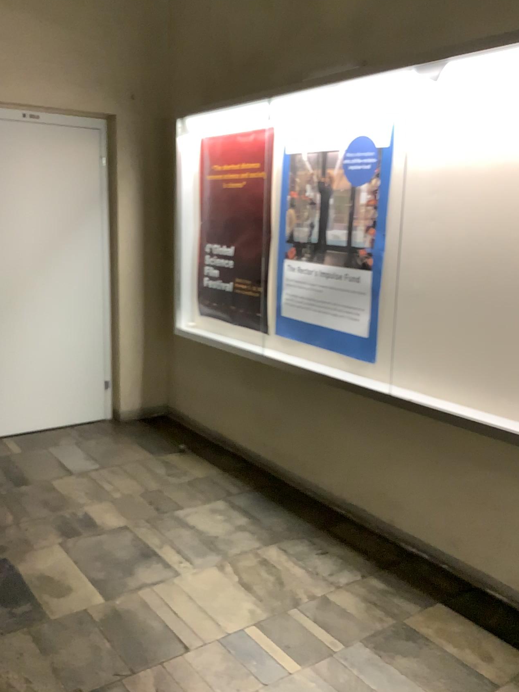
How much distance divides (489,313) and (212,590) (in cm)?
160

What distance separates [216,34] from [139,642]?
3.47 m

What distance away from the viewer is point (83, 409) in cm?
492

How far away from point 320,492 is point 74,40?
3270 mm

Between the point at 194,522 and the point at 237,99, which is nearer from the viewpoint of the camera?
the point at 194,522

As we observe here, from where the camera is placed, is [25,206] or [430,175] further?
[25,206]

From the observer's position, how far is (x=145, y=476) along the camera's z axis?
13.0ft

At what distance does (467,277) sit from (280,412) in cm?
156

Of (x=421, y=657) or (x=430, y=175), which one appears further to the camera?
(x=430, y=175)

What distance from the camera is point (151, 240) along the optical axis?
4819 millimetres

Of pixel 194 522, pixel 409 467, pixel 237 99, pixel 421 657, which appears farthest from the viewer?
pixel 237 99

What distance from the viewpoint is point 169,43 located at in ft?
15.0

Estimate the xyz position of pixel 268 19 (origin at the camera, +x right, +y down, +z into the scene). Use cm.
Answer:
(5, -183, 366)

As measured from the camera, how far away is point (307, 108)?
10.9 ft

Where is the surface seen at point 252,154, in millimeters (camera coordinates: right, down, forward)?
(-40, -1121, 3838)

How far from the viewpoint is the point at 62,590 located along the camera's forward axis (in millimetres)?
2766

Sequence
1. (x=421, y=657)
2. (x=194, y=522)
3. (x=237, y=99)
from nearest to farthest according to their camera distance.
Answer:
(x=421, y=657) < (x=194, y=522) < (x=237, y=99)

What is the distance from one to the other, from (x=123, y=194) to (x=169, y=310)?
91cm

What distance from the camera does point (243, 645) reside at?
2436 mm

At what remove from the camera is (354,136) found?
3125 millimetres

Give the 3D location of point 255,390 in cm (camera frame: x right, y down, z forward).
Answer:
(-2, 28, 408)

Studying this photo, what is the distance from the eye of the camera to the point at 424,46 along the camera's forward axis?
2812 millimetres

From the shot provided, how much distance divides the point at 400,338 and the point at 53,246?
266 centimetres
